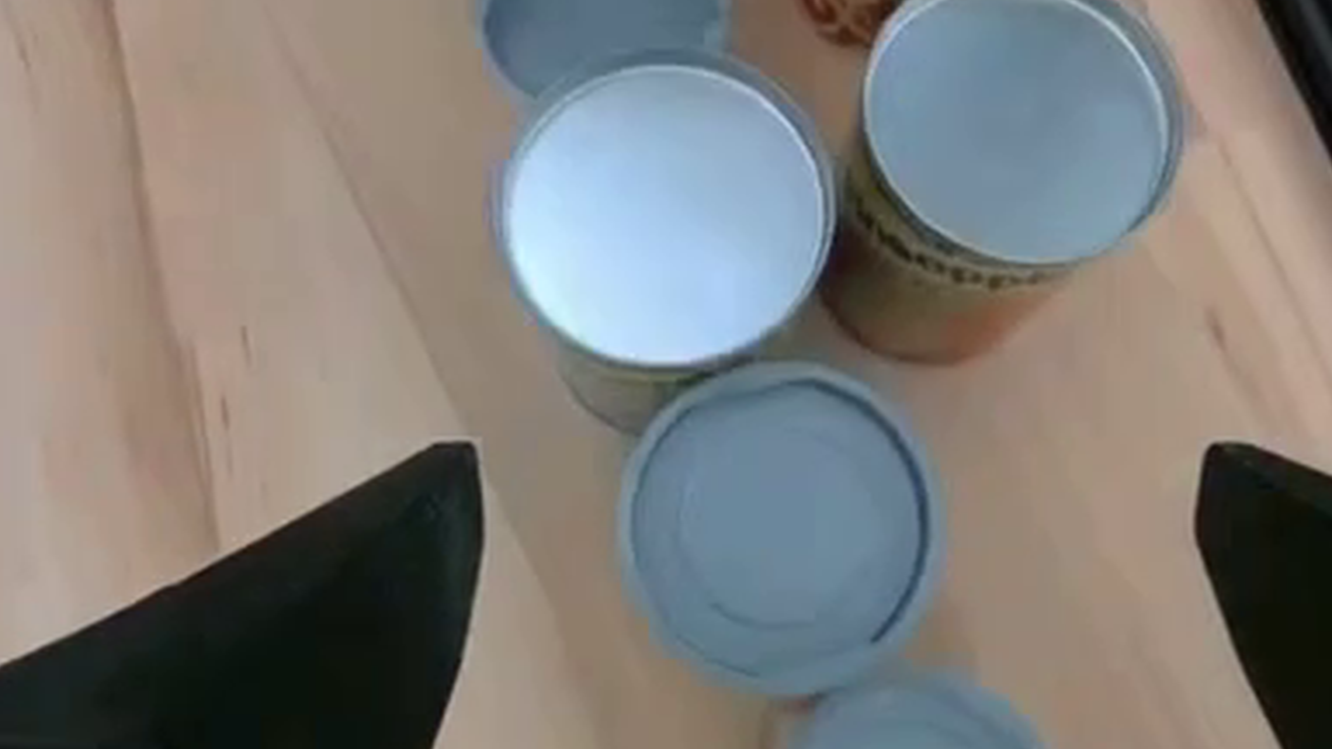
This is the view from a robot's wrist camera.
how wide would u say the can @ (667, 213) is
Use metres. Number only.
0.068

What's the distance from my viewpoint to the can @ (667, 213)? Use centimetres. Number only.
22.5

